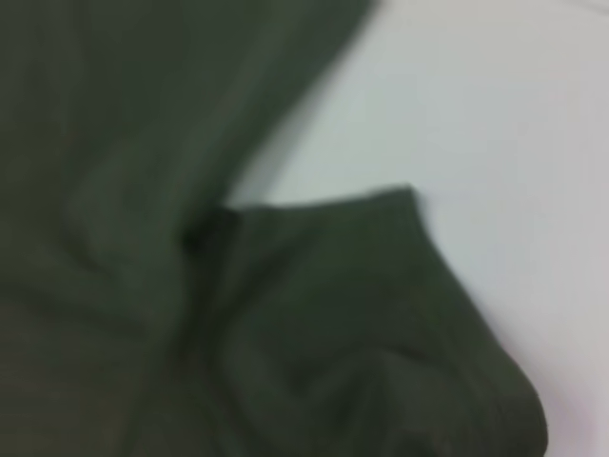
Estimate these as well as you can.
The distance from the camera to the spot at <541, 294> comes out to 271 mm.
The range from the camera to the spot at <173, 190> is 273 mm.
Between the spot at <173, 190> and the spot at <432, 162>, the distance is 129 mm.
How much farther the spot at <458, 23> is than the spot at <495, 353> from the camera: 70 mm.
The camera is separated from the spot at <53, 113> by 285 mm.
